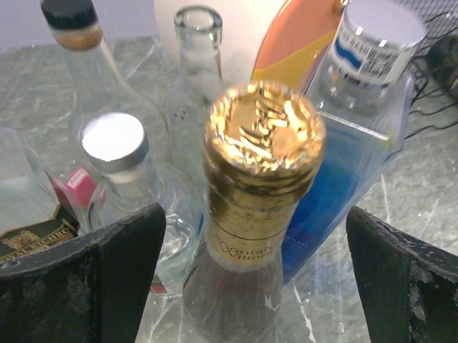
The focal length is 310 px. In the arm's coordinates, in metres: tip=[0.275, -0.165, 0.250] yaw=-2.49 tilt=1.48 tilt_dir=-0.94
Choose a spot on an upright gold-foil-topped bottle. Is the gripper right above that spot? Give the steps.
Upright gold-foil-topped bottle: pixel (262, 136)
Spot straight below the gripper: (254, 209)
Gap right in the image ≈ -0.006 m, ignoring height (the point only appears right of the landing spot because of the viewpoint)
Gap up in the image ≈ -0.017 m, ignoring height (the point only appears above the landing spot because of the viewpoint)
Image right, in the arm's axes = (cos(yaw), sin(yaw)) = (cos(-2.49), sin(-2.49)) = (-0.795, -0.606)
Image up, in the arm's axes = (-sin(yaw), cos(yaw)) = (0.606, -0.795)
Move = gap right × image right + gap up × image up = -0.006 × (-0.795, -0.606) + (-0.017) × (0.606, -0.795) = (-0.006, 0.017) m
Goal = tip + move = (0.275, -0.165) + (-0.006, 0.017) = (0.269, -0.148) m
Length of the move = √((-0.006)² + 0.017²) = 0.018 m
Lined up (within 0.02 m)? 0.018 < 0.02, so yes
